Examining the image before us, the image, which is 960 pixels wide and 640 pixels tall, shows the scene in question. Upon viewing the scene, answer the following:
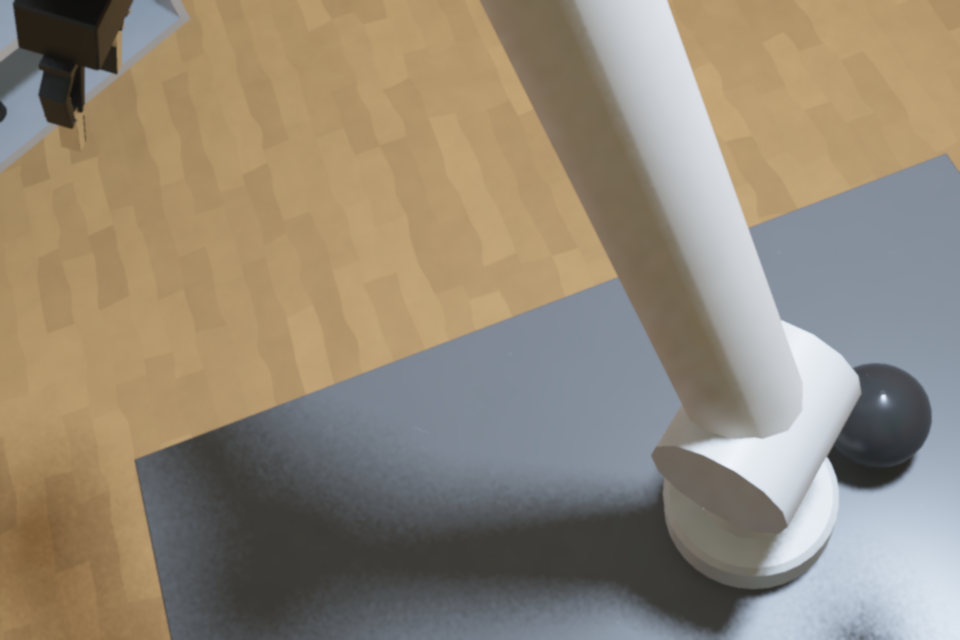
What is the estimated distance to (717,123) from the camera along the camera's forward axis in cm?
203.9

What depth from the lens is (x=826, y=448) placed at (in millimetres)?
664

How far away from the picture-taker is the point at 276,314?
6.551ft

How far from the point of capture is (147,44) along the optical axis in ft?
7.585

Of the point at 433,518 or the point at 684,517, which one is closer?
the point at 684,517

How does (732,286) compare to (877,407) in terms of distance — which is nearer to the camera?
(732,286)

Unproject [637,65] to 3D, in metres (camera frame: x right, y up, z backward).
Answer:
(0.058, 0.093, -0.449)

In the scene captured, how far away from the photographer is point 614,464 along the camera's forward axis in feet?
2.727

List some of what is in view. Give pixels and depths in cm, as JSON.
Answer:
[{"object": "ball", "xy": [885, 418], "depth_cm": 75.0}]

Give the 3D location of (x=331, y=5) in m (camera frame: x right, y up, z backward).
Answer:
(-0.279, 0.591, -2.308)

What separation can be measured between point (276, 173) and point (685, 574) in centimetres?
149.3

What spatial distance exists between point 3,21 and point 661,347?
1.857 meters

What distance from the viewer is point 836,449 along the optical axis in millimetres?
788

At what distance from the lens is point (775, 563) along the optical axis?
747 millimetres

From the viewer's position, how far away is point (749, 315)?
1.873 ft

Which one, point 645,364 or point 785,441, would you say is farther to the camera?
point 645,364

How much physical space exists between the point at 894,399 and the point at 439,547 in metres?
0.308

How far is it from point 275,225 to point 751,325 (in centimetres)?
158.9
